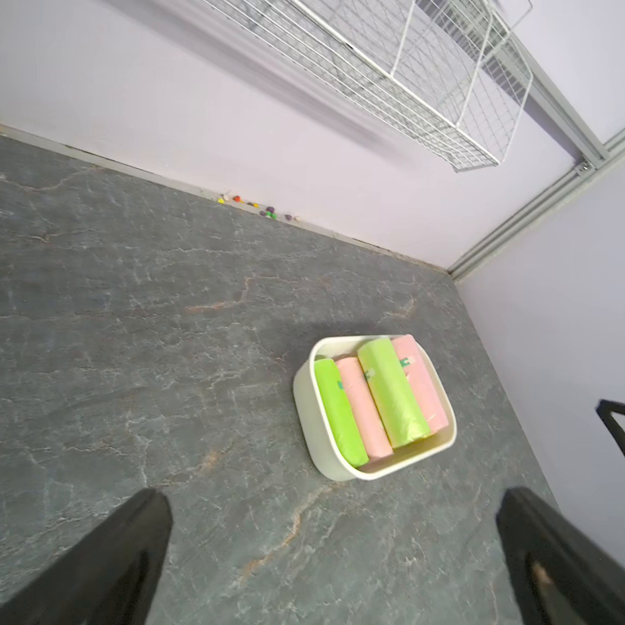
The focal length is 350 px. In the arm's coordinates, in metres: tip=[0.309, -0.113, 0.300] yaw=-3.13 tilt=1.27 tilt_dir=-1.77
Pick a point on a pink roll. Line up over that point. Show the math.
Pink roll: pixel (408, 352)
Where the gripper would land: (116, 596)
Gap right in the picture ≈ 0.269 m
Gap up in the picture ≈ 0.265 m
Picture right, in the arm's axes = (cos(yaw), sin(yaw)) = (cos(-3.13), sin(-3.13)) = (-1.000, -0.012)
Picture up, in the arm's axes = (-sin(yaw), cos(yaw)) = (0.012, -1.000)
Move = gap right · picture right + gap up · picture up = 0.269 · (-1.000, -0.012) + 0.265 · (0.012, -1.000) = (-0.266, -0.268) m
Target = tip + move = (0.309, -0.113) + (-0.266, -0.268) = (0.043, -0.381) m
Length of the move = √((-0.266)² + (-0.268)²) = 0.378 m
Lined up before the move (within 0.02 m)? 0.378 ≥ 0.02, so no
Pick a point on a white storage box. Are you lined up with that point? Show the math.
White storage box: pixel (335, 346)
Where the gripper would land: (116, 596)
Gap right in the picture ≈ 0.163 m
Gap up in the picture ≈ 0.249 m
Picture right, in the arm's axes = (cos(yaw), sin(yaw)) = (cos(-3.13), sin(-3.13)) = (-1.000, -0.012)
Picture up, in the arm's axes = (-sin(yaw), cos(yaw)) = (0.012, -1.000)
Move = gap right · picture right + gap up · picture up = 0.163 · (-1.000, -0.012) + 0.249 · (0.012, -1.000) = (-0.160, -0.251) m
Target = tip + move = (0.309, -0.113) + (-0.160, -0.251) = (0.149, -0.364) m
Length of the move = √((-0.160)² + (-0.251)²) = 0.298 m
Lined up (within 0.02 m)? 0.298 ≥ 0.02, so no
